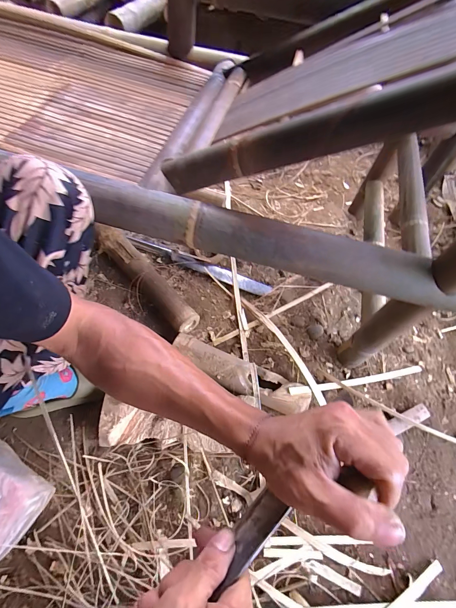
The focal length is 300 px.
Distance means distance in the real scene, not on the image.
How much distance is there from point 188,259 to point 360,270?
1.633 ft

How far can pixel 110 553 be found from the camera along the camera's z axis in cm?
49.1

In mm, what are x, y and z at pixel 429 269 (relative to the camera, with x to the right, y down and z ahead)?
(286, -49, 420)

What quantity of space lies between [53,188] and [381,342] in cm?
59.2

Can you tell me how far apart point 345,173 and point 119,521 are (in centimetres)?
116.1

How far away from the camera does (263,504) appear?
24.9 centimetres

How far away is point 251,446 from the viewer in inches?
9.29

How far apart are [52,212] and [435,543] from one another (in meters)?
0.841

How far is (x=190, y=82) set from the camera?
26.44 inches

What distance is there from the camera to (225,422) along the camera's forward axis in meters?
0.251

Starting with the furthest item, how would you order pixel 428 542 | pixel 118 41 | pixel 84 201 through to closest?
1. pixel 118 41
2. pixel 428 542
3. pixel 84 201

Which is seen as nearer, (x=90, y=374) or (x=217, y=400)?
(x=217, y=400)

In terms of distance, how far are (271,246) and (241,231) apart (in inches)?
1.93

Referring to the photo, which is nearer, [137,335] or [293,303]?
[137,335]

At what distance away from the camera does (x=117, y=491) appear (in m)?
0.545

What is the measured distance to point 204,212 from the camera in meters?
0.432

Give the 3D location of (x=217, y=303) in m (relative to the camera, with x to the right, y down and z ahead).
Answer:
(-0.028, -0.001, 0.777)

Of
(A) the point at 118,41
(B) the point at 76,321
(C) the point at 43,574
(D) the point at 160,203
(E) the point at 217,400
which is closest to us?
(E) the point at 217,400

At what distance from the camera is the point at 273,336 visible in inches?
29.02

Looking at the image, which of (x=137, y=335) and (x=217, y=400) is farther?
(x=137, y=335)

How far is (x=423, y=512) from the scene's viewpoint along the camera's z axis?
0.580m

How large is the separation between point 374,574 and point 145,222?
71.0 centimetres

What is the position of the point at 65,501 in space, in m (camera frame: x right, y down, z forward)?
(-0.294, 0.357, 0.535)
